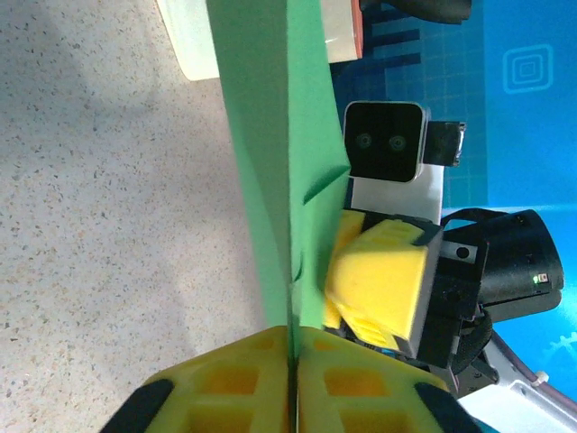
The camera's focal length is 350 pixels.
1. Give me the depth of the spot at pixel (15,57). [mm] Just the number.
217
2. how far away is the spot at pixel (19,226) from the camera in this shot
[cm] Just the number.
21.4
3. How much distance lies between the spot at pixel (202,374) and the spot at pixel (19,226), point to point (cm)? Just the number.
21.1
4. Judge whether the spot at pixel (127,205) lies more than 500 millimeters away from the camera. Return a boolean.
false
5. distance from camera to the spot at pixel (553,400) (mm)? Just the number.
302
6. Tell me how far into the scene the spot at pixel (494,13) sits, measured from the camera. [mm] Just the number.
605
